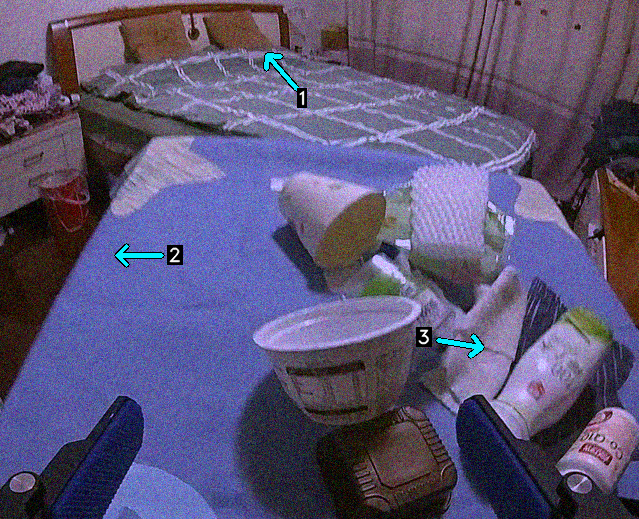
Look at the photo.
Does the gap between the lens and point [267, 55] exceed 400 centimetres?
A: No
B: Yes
A
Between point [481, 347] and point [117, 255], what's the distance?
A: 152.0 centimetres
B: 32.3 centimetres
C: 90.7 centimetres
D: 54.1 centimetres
B
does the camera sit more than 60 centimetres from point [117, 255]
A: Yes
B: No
B
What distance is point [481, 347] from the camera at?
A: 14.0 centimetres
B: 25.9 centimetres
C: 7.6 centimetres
B
